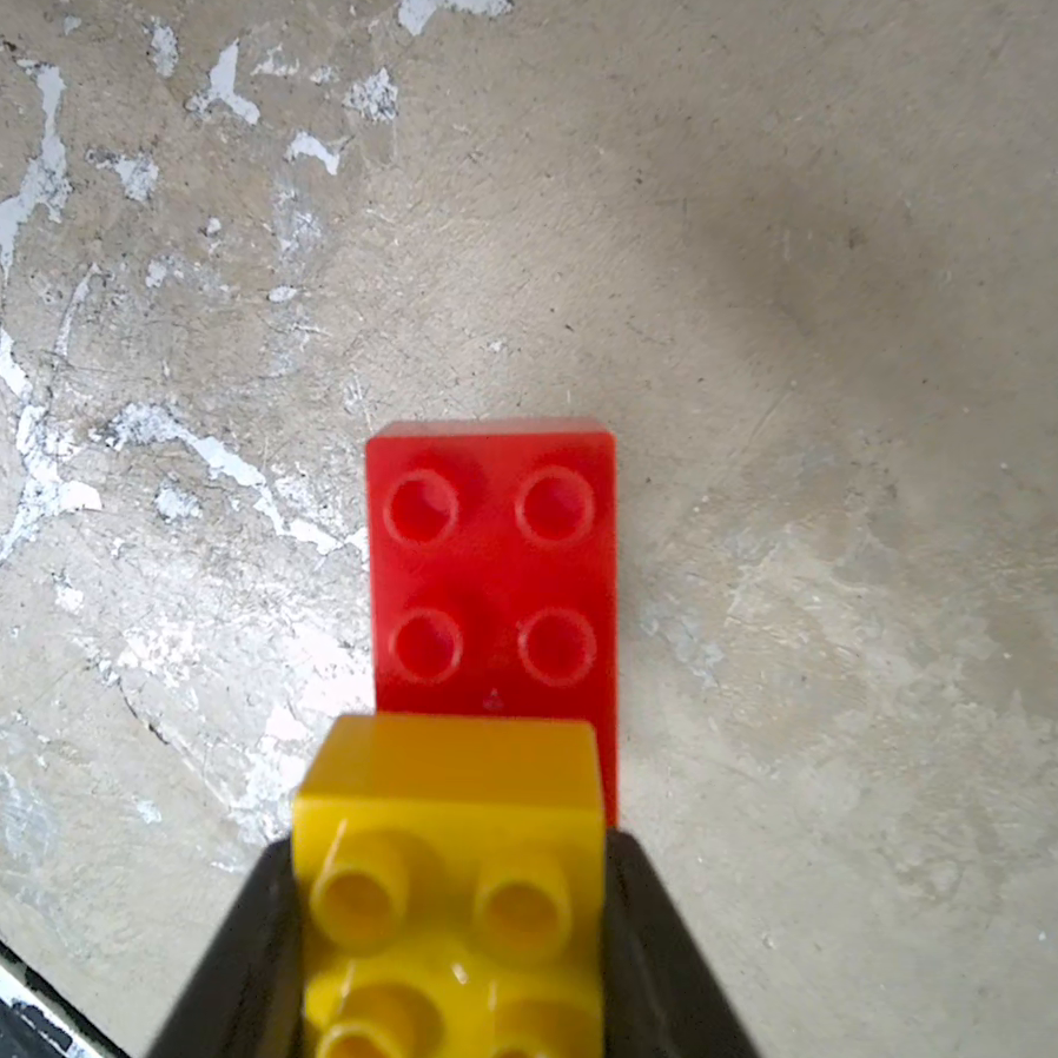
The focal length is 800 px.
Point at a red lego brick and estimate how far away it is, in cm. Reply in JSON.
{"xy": [488, 498], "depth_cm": 10.1}
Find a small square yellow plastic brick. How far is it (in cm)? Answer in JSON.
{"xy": [449, 812], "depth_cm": 8.0}
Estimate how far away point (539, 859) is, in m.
0.08
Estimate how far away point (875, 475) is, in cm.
22.5
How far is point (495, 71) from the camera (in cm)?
22.4
